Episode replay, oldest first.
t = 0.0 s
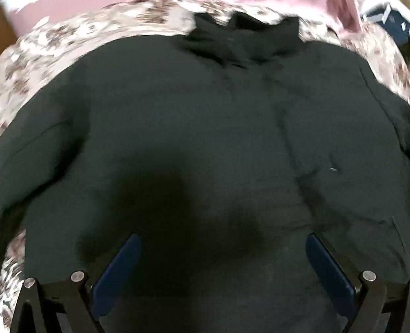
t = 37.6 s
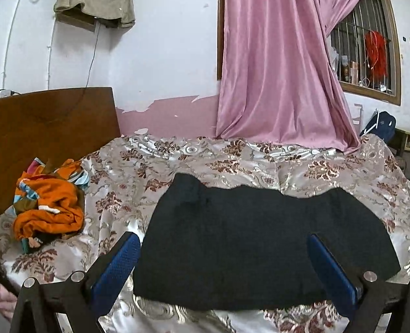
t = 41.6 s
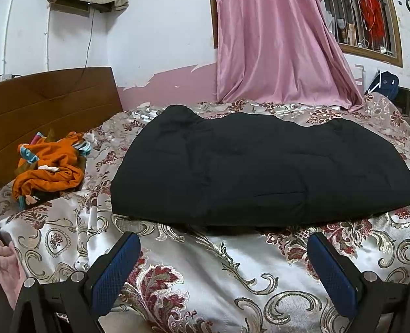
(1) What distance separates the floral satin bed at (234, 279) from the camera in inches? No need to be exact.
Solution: 8
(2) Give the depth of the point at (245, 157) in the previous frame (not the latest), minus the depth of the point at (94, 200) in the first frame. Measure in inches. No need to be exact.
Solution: 36
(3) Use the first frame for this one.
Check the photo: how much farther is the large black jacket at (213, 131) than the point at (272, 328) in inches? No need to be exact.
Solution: 4
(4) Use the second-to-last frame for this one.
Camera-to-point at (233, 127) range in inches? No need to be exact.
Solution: 59
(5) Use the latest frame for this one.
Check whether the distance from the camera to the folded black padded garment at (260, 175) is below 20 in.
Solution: Yes.
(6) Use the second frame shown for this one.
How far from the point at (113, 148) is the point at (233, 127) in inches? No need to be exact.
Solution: 35
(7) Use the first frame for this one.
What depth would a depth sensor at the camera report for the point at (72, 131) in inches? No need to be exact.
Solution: 7
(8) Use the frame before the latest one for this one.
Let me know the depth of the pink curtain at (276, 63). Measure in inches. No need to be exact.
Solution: 50
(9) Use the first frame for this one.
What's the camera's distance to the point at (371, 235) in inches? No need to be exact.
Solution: 6
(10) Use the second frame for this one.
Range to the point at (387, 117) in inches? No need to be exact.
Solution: 43
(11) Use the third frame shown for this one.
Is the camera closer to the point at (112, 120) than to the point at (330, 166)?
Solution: No.
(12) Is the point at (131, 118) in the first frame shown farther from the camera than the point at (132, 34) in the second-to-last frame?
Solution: No.
